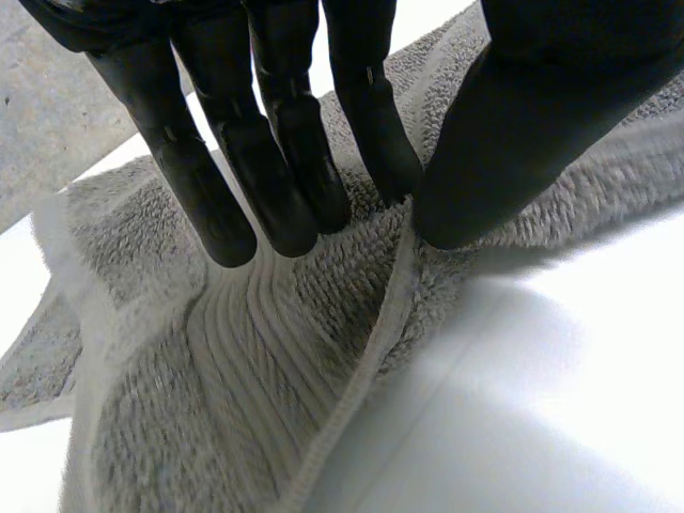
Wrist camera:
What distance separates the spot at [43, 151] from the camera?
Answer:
I'd say 18.9 inches.
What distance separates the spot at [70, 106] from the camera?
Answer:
I'd say 19.1 inches.
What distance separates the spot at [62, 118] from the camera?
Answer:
I'd say 19.0 inches.
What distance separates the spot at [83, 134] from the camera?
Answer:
I'd say 19.7 inches.
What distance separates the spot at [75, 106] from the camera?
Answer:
I'd say 19.3 inches.
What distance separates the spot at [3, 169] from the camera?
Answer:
I'd say 18.1 inches.
